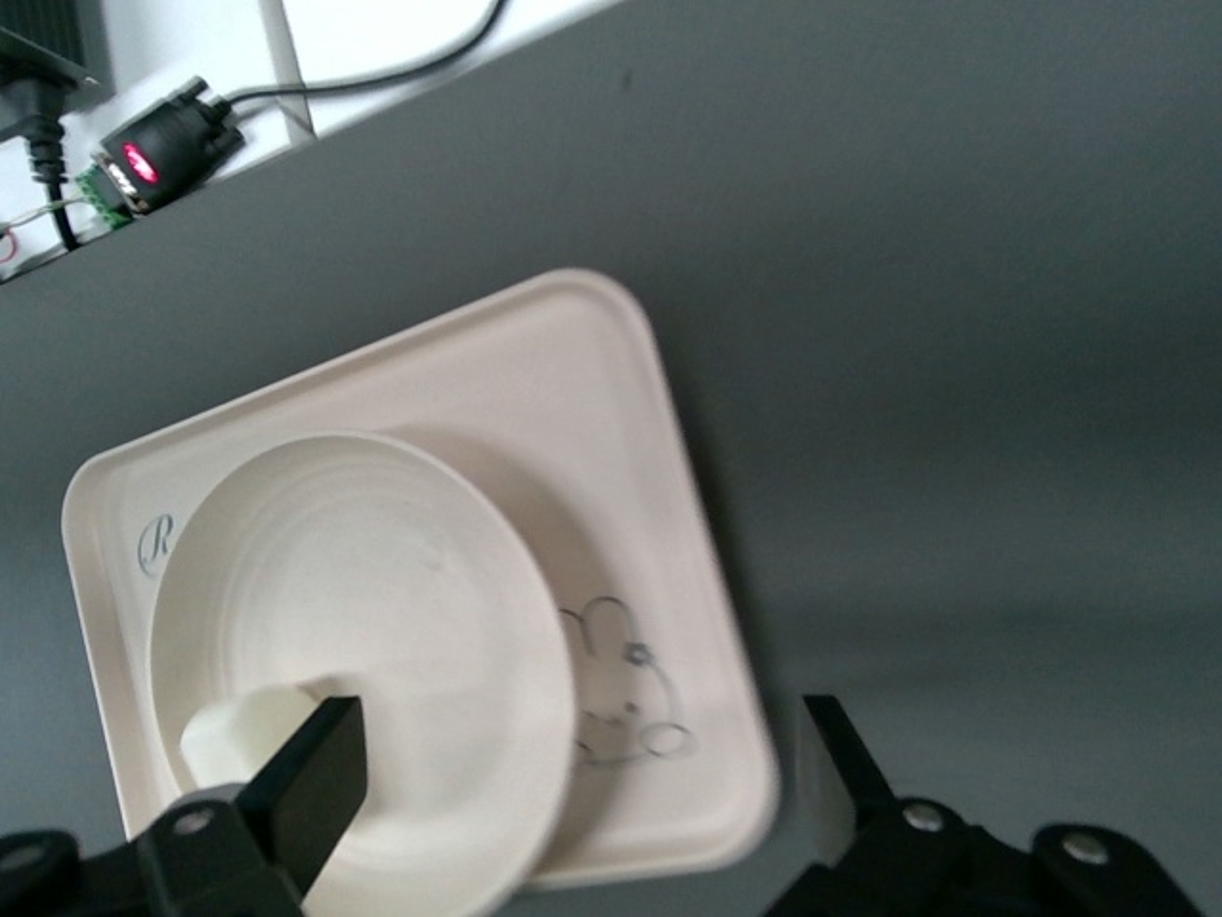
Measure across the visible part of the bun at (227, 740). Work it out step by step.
Physical size ≈ 5.2 cm
Opposite edges: (193, 775), (281, 687)
Size in the image = √((281 − 193)² + (775 − 687)²) = 124 px
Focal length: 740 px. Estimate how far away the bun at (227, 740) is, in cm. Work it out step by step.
Depth = focal length × physical size / size in the image = 740 × 5.2 / 124 = 31.0 cm
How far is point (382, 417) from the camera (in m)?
0.31
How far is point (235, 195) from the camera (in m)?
0.34
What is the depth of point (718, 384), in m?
0.27
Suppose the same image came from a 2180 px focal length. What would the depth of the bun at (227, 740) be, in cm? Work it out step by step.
Depth = focal length × physical size / size in the image = 2180 × 5.2 / 124 = 91.4 cm
